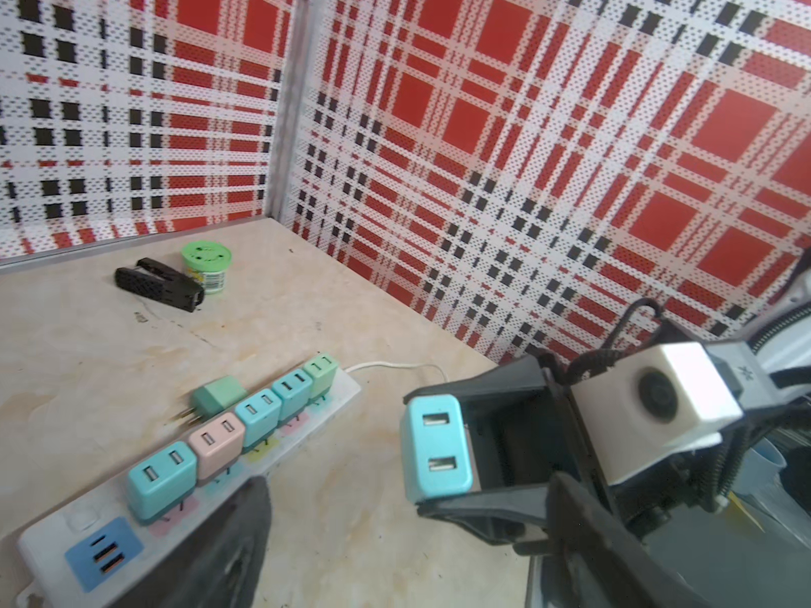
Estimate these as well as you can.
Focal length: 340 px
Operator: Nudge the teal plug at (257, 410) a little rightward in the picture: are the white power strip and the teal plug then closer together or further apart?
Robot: further apart
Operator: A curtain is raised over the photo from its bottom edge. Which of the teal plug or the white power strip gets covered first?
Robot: the white power strip
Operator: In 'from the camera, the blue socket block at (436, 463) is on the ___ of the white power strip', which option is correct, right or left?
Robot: right
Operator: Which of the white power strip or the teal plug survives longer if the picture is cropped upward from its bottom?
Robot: the teal plug
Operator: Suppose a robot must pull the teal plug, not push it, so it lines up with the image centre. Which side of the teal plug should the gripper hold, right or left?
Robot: right
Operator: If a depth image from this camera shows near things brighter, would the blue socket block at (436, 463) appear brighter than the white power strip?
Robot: yes
